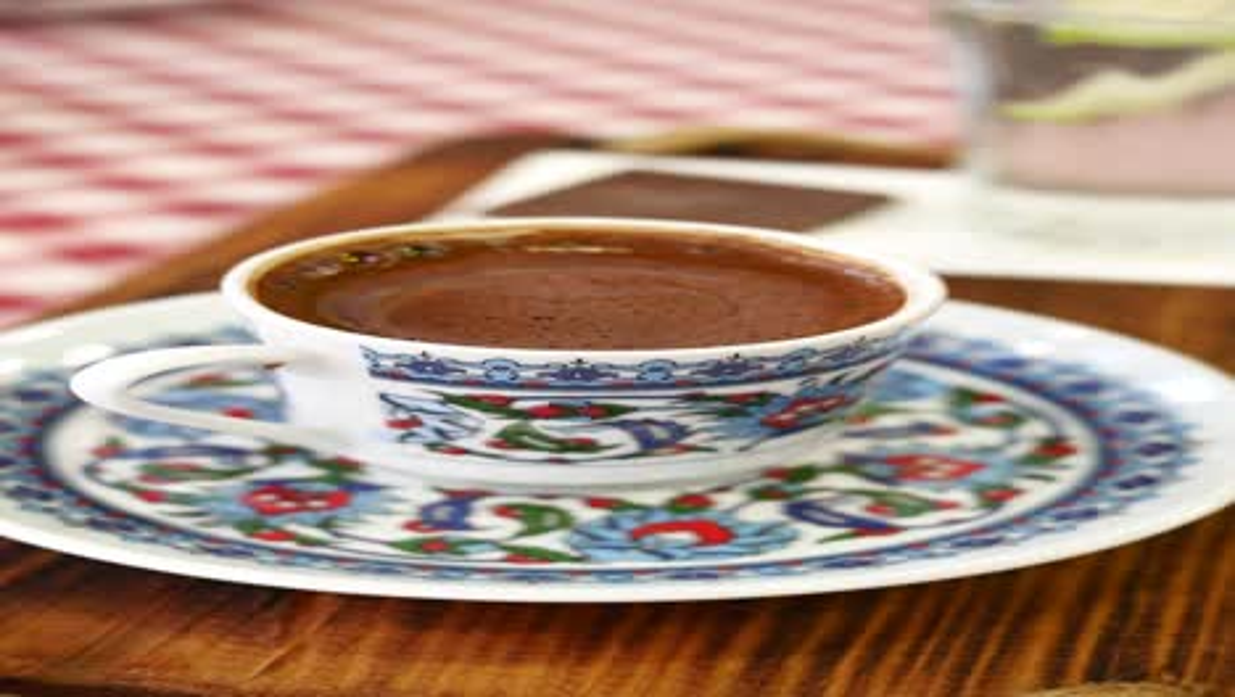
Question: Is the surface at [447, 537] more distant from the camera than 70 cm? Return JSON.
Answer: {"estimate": false}

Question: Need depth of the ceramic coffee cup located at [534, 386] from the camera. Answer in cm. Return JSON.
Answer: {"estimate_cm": 30.2}

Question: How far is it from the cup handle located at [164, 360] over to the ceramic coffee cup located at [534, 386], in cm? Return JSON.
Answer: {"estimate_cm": 3.2}

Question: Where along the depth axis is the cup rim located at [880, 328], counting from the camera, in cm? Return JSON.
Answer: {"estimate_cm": 31.2}

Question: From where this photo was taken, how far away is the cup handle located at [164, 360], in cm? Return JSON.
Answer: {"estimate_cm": 30.2}

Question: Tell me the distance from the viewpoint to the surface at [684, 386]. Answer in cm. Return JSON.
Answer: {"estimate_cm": 30.5}

